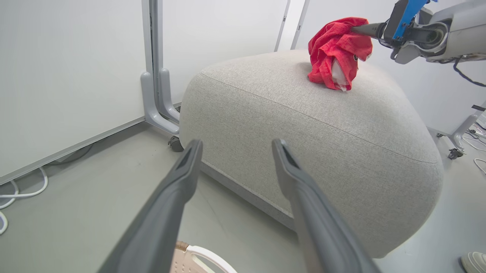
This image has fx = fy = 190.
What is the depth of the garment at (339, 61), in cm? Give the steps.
Actual span ≈ 14.1 cm
Edge pixels: (339, 89), (340, 19)
Apparent span = √((340 - 339)² + (89 - 19)²) = 70 px
Depth = focal length · actual span / apparent span = 190 · 14.1 / 70 = 38.3 cm
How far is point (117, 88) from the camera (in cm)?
55.7
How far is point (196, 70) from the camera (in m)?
0.84
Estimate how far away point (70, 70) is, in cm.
43.3
